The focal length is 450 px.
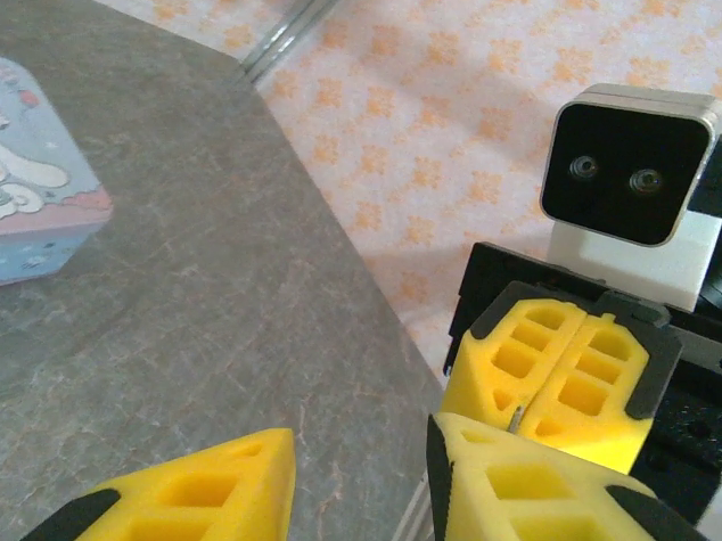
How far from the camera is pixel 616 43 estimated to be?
58.6 cm

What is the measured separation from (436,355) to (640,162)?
2.124 ft

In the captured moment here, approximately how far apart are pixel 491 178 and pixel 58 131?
55.5 centimetres

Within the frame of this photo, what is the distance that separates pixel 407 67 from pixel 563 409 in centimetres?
69.5

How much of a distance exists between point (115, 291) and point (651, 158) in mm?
360

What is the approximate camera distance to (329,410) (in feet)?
1.57

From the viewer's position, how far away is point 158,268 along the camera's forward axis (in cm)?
39.8

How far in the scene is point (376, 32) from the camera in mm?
718

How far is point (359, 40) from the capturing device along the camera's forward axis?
28.82 inches

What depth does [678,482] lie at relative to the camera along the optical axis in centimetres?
14.5

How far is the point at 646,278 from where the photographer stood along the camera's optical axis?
162mm

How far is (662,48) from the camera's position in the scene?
566mm

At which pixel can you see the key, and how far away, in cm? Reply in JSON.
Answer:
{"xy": [516, 421], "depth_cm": 10.6}

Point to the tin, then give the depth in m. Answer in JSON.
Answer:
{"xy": [41, 202], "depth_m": 0.259}

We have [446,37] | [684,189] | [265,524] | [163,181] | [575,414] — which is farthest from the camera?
[446,37]

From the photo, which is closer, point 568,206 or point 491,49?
point 568,206

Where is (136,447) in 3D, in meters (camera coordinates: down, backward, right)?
(0.121, -0.301, -0.154)

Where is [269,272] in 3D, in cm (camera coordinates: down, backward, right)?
(0.3, -52.4, -10.8)

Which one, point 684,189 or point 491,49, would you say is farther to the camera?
point 491,49
